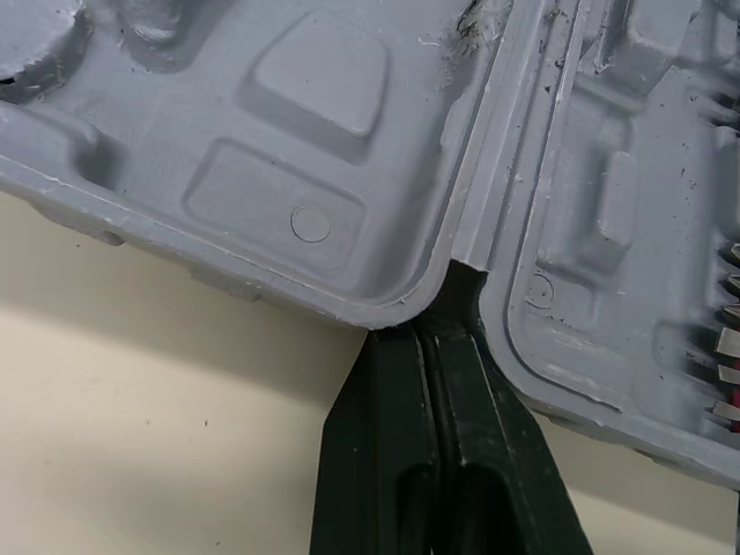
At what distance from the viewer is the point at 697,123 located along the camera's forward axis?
0.412 feet

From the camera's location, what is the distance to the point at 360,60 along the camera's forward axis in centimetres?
10.0

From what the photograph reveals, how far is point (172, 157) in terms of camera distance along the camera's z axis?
8.3 cm

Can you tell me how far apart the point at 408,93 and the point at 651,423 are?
8.4cm

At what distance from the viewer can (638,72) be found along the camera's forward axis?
0.380 ft

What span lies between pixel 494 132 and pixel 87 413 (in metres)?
0.09

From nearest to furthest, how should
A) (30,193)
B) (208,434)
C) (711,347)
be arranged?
(30,193)
(208,434)
(711,347)

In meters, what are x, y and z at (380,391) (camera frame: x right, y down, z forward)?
(0.001, 0.016, 0.063)

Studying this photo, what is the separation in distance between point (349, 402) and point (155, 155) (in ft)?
0.19

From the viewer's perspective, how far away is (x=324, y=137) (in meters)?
0.09

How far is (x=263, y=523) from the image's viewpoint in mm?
81

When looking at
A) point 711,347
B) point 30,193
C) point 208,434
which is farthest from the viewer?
point 711,347

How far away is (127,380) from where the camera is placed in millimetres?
83

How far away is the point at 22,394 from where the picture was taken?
79 mm

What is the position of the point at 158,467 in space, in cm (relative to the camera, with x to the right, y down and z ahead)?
(-3.9, 3.4, 8.1)

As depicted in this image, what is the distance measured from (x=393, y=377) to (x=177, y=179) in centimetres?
5.3

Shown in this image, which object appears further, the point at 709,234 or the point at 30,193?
the point at 709,234

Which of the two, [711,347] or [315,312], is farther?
[711,347]

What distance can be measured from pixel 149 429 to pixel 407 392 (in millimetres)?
51

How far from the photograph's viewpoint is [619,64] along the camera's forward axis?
114mm

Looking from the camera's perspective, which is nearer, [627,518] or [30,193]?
[30,193]

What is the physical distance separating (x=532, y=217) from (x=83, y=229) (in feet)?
0.27

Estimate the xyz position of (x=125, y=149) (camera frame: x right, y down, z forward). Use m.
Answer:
(-0.044, -0.023, 0.080)
